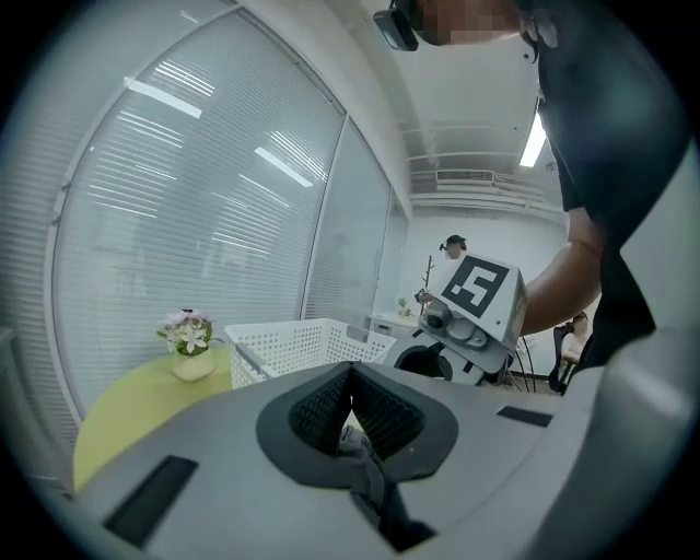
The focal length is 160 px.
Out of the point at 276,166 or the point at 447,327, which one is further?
the point at 276,166

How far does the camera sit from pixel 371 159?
56.50 inches

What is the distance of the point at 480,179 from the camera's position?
2.031 meters

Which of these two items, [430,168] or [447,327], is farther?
[430,168]

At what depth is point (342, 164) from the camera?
3.534 ft

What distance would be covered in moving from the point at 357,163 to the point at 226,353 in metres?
1.570

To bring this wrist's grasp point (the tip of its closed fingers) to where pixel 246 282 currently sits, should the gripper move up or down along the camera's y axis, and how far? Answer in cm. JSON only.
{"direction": "up", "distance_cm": 4.5}

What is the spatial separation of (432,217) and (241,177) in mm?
3064

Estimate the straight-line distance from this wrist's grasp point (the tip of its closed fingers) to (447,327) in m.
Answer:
0.097

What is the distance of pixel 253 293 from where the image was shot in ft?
2.240

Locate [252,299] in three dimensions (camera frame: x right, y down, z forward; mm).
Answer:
(-446, 83, 681)

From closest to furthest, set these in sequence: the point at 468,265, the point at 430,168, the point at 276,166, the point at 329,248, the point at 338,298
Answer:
1. the point at 468,265
2. the point at 276,166
3. the point at 329,248
4. the point at 338,298
5. the point at 430,168

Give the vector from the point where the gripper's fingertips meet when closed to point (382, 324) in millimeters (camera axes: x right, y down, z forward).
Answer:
(342, 430, 1667)

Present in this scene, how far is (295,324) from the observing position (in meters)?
0.460

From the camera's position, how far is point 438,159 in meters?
2.213

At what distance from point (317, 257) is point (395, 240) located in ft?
4.966

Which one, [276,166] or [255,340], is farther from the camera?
[276,166]

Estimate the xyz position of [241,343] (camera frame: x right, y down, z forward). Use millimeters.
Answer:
(-182, 106, 236)

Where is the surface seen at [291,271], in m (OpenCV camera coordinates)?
(-0.316, -0.048, 0.851)

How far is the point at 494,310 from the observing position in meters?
0.108

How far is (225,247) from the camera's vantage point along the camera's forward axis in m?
0.551

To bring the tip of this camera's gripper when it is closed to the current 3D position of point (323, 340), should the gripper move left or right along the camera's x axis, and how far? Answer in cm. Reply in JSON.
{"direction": "left", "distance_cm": 10.7}

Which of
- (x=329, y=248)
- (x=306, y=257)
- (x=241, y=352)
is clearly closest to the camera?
(x=241, y=352)

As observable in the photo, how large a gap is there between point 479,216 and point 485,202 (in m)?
0.317

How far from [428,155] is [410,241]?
1493 millimetres

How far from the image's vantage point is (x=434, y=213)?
2.756 m

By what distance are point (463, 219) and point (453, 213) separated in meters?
0.206
